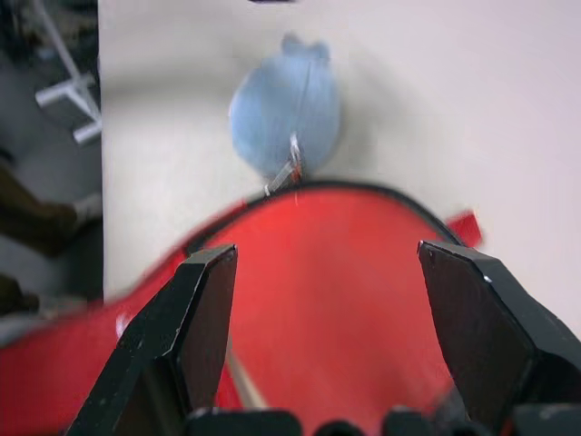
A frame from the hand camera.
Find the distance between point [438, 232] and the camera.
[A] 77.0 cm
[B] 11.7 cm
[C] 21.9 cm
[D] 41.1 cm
[C] 21.9 cm
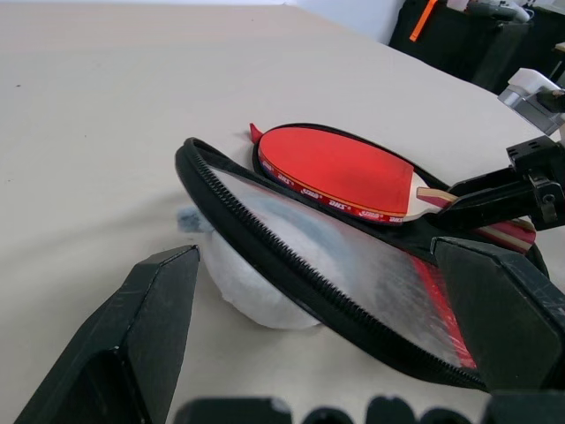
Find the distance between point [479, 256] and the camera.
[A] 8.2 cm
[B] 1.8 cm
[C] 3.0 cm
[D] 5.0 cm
[A] 8.2 cm
